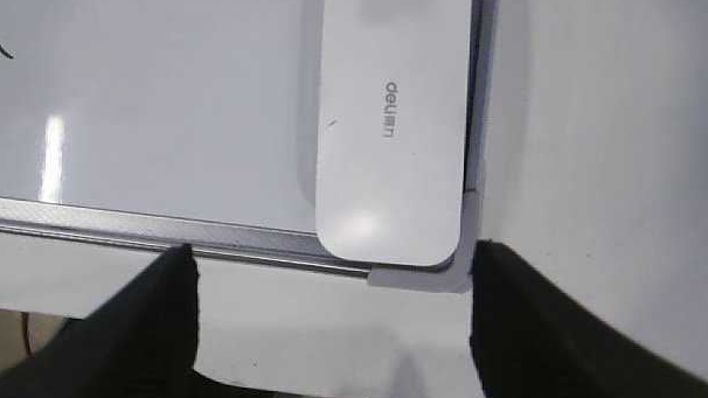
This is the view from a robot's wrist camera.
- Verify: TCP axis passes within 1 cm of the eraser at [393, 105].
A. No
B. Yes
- A
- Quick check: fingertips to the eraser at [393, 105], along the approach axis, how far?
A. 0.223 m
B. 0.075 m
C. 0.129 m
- C
